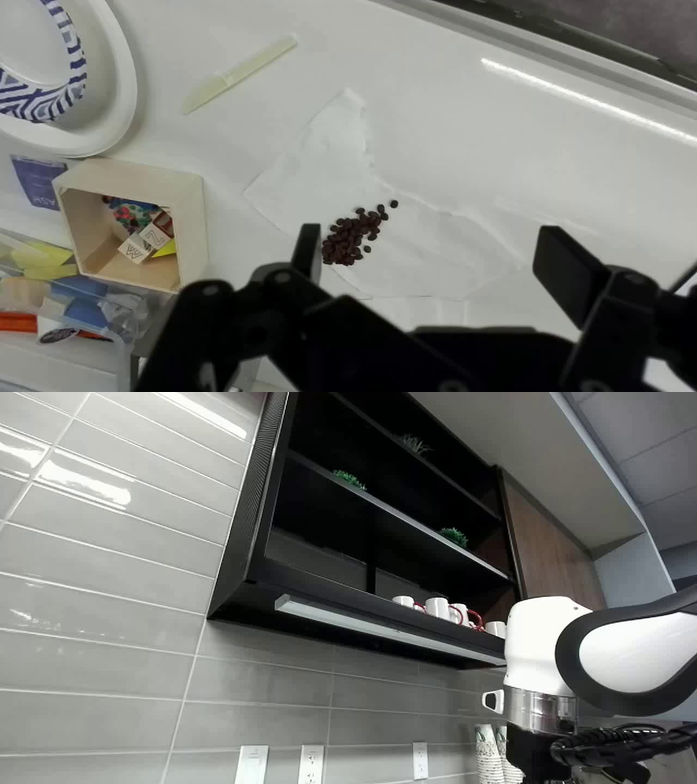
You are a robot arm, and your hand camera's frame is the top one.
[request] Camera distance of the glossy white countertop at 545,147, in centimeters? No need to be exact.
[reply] About 38 cm
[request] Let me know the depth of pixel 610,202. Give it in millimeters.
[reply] About 397 mm
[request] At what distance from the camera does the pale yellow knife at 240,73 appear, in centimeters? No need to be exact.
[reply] About 38 cm
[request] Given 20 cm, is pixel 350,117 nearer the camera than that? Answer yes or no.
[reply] No
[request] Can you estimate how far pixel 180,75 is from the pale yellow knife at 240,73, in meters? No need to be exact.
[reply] About 0.06 m
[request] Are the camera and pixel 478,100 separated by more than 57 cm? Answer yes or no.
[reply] No
